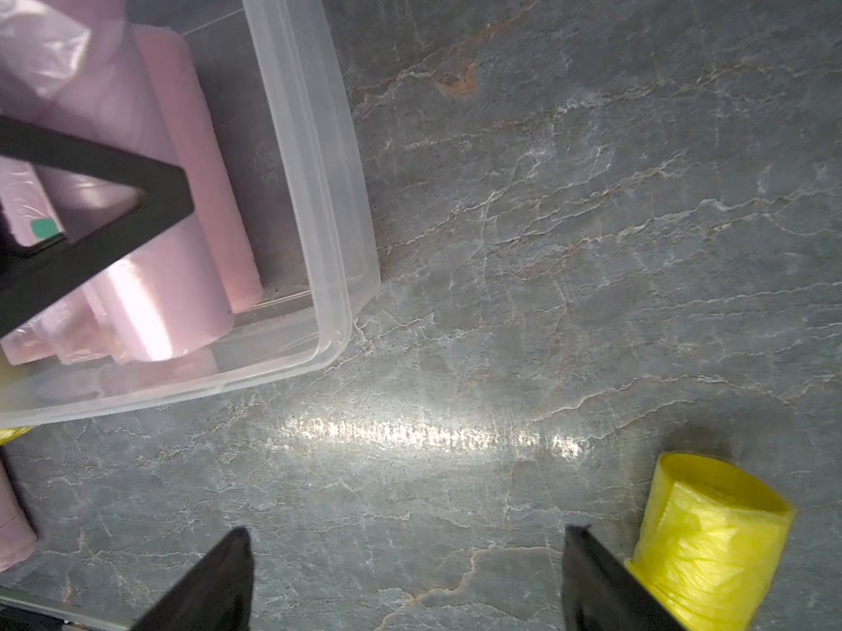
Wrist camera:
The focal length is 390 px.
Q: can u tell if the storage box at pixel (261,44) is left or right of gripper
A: left
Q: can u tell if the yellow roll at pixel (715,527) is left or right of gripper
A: right
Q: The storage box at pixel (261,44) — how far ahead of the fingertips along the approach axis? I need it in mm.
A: about 84 mm
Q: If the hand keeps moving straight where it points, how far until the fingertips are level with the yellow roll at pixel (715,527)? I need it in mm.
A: about 55 mm
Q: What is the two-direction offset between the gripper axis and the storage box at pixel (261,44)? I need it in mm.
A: 46 mm to the left / 110 mm up
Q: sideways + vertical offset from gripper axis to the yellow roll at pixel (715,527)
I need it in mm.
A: 137 mm to the right / 59 mm down
